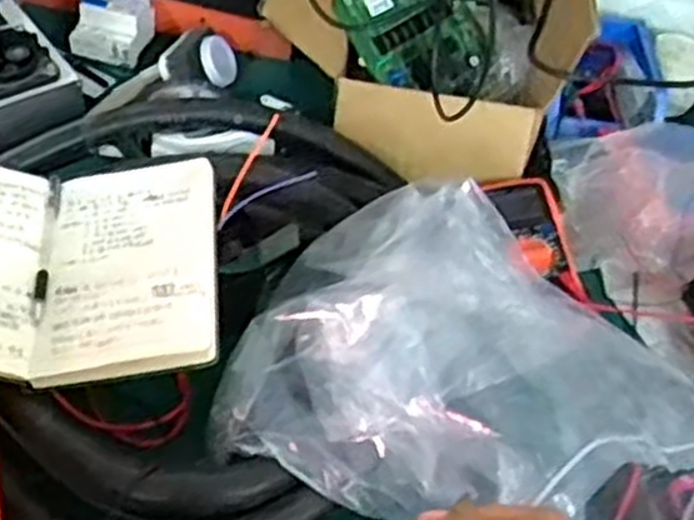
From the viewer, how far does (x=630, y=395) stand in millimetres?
666

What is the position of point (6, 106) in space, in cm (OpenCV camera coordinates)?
(-32.3, -14.5, 86.1)

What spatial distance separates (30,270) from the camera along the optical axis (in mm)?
752

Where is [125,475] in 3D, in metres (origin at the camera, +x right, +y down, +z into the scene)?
(-0.162, 0.156, 0.691)

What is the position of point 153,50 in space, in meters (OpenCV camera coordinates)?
(-0.234, -0.252, 1.107)

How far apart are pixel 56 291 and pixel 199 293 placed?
121 mm

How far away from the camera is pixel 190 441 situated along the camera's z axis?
81.5 centimetres

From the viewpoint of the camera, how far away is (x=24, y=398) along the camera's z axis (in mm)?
690

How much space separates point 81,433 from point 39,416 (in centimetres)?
3.7

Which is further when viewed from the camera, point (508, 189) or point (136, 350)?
point (508, 189)

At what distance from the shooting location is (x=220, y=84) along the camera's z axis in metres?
1.073

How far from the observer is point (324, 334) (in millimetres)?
698

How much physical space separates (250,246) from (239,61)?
43.0 centimetres

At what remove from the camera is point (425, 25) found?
1.020m

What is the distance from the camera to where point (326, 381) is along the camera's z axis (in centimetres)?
71.6

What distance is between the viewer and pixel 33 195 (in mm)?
805

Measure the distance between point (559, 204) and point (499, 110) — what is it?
110 millimetres

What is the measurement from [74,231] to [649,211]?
54.4cm

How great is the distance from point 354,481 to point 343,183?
0.336 meters
